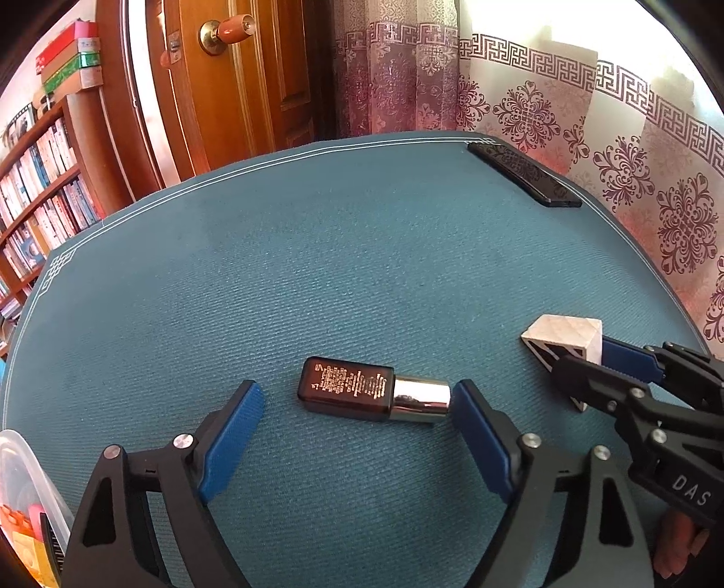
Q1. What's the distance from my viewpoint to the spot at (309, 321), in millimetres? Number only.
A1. 143

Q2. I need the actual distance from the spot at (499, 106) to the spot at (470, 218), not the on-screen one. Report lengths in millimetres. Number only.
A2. 344

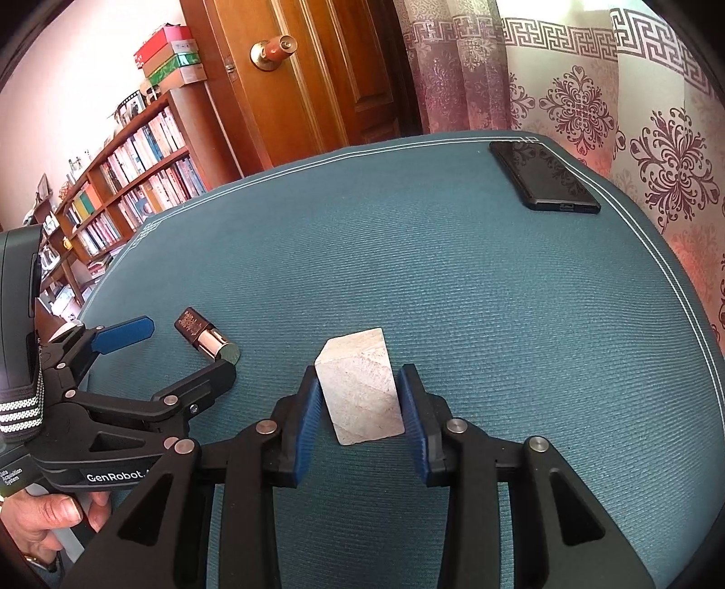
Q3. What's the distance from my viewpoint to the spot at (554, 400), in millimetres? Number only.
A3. 95

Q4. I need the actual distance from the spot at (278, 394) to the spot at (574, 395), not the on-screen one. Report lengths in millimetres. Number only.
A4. 145

